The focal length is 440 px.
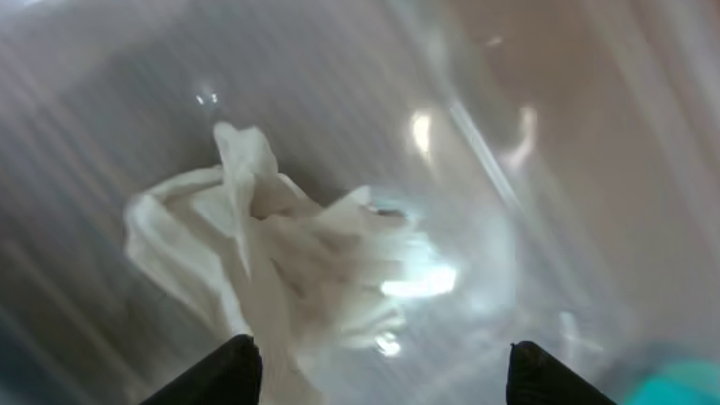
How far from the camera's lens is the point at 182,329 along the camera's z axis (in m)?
0.170

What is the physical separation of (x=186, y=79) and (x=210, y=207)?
48mm

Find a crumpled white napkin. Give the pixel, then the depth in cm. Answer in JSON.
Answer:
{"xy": [276, 262], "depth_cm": 16.7}

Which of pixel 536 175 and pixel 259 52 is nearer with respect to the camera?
pixel 259 52

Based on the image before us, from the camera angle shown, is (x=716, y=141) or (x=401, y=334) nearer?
(x=401, y=334)

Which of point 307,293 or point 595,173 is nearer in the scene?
point 307,293

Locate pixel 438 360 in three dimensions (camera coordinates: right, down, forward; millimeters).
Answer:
(35, 70, 194)

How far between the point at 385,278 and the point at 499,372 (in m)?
0.074

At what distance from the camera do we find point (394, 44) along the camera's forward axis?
0.183m

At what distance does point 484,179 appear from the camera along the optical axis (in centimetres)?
19.5

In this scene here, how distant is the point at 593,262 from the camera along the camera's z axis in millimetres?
210

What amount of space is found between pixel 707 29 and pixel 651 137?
0.222 feet

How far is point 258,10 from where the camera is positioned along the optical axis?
170mm

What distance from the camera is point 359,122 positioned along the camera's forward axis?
181 millimetres

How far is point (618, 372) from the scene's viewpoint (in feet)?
0.709

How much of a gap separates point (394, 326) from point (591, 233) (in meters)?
0.107

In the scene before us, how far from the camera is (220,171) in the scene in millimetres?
163

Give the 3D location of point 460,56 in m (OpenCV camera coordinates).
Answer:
(0.044, -0.063, 0.190)
